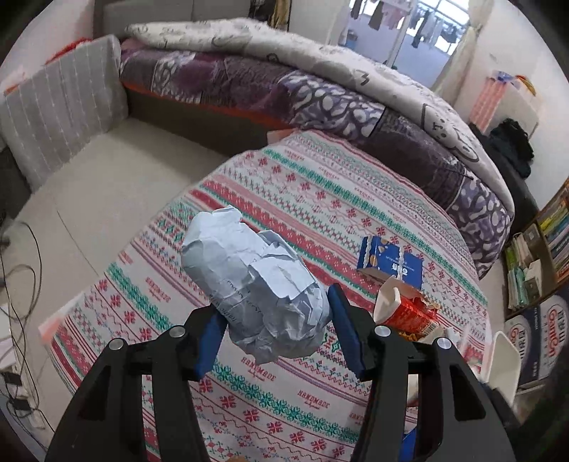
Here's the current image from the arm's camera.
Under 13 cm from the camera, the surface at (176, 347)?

Yes

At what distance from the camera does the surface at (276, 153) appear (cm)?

37.4 cm

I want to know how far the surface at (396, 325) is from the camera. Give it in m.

0.222 m

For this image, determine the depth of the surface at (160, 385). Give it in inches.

1.8 in

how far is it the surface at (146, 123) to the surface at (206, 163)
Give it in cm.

50.4 cm

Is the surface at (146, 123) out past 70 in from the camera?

No

